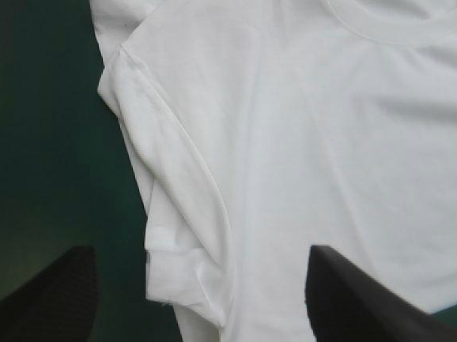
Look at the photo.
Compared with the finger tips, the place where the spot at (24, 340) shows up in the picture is lower.
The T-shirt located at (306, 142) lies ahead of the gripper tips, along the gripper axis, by 210 millimeters.
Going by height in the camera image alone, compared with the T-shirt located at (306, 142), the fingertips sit lower.
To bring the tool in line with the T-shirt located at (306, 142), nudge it right.
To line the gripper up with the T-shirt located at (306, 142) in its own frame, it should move 88 millimeters right and 22 millimeters down.
